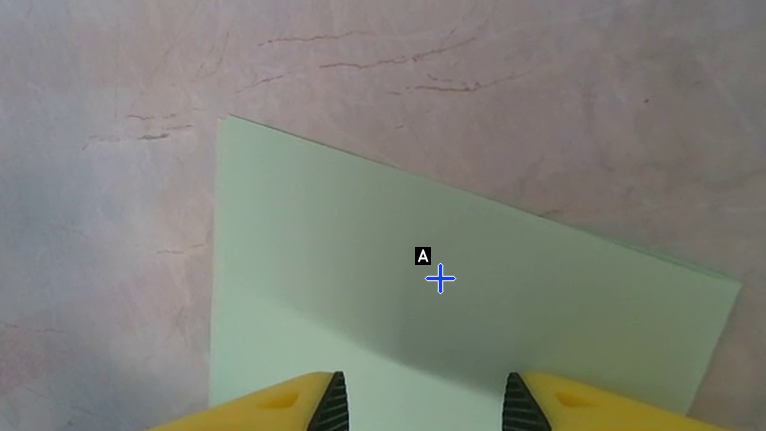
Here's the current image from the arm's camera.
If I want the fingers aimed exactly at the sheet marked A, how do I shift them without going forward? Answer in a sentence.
Aiming the tool tip at the sheet marked A without moving forward requires 0.2 centimetres to the right and 1.8 centimetres up.
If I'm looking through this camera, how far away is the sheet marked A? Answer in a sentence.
The sheet marked A appears at a camera distance of 9.4 centimetres.
